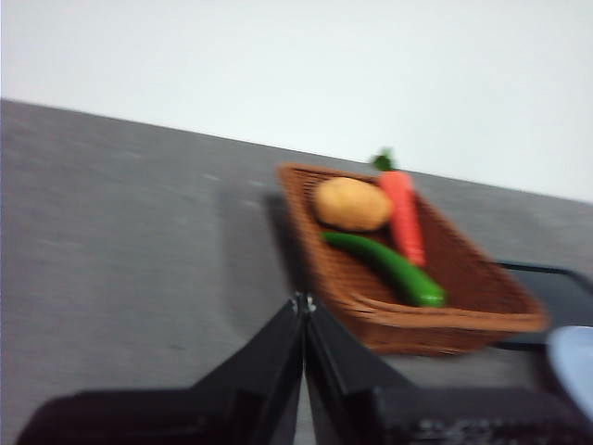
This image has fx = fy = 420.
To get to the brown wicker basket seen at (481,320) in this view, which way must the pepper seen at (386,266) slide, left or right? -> Right
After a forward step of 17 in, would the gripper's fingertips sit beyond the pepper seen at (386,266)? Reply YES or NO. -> YES
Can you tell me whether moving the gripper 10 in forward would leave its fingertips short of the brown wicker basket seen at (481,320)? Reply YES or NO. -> NO
